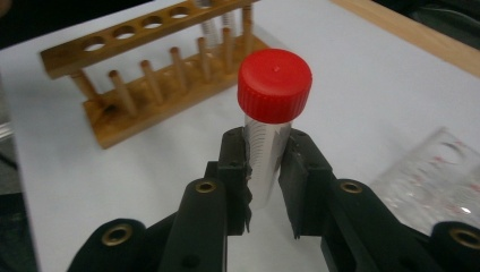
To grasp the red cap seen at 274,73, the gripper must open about 1.6 centimeters.
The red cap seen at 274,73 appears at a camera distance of 5.6 centimeters.
